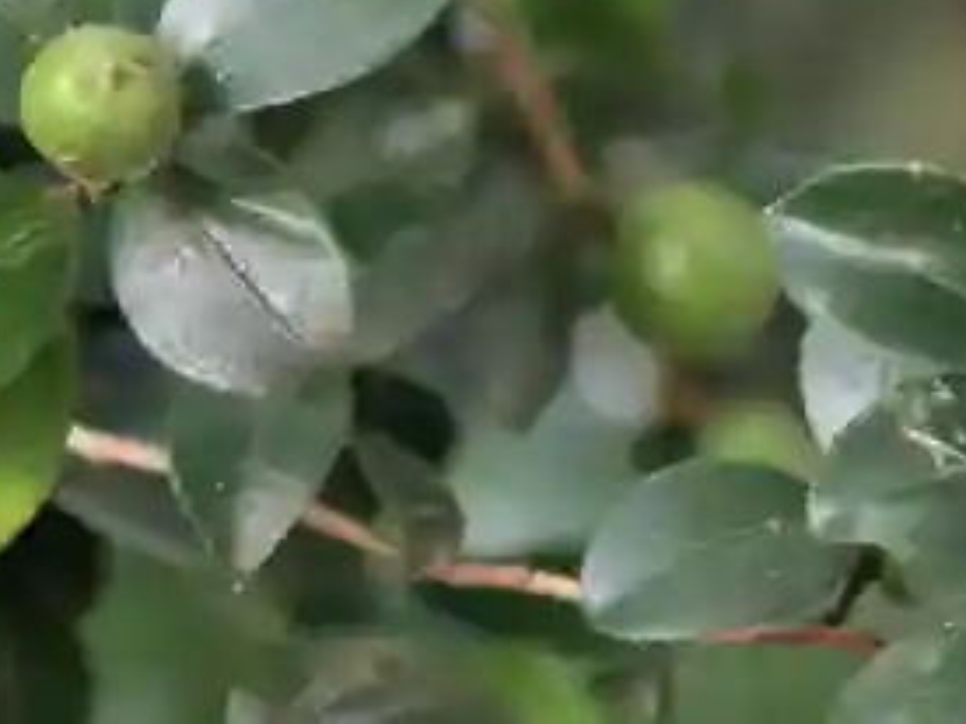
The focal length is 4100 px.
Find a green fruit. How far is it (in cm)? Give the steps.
Position in the image: (694, 271)
Opposite edges: (663, 187), (729, 358)
Span in the image = √((729 − 663)² + (358 − 187)²) = 183 px
Real span ≈ 2.4 cm
Depth = focal length × real span ÷ span in the image = 4100 × 2.4 ÷ 183 = 53.8 cm
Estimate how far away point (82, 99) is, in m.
0.43
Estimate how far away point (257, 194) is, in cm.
44.8
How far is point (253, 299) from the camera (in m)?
0.44
